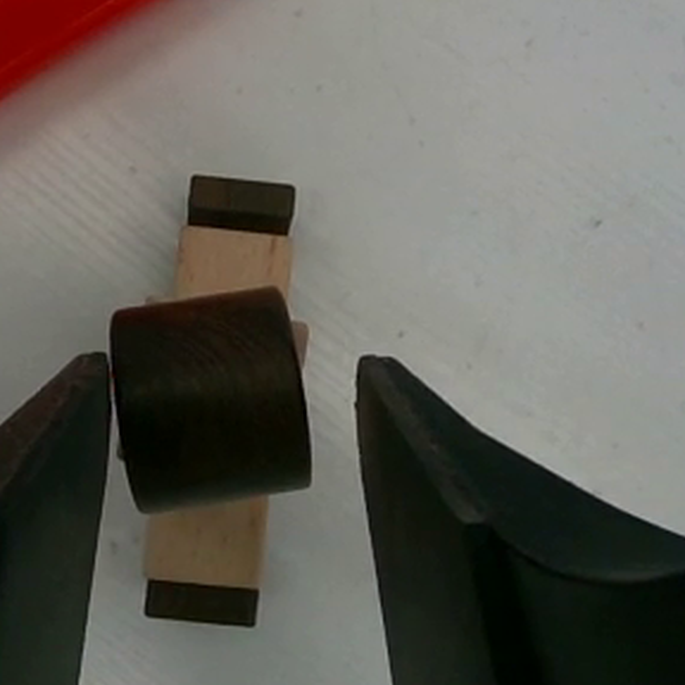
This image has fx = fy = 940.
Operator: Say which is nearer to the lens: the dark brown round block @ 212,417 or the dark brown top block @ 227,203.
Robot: the dark brown round block
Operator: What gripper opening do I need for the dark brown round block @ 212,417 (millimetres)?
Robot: around 29mm
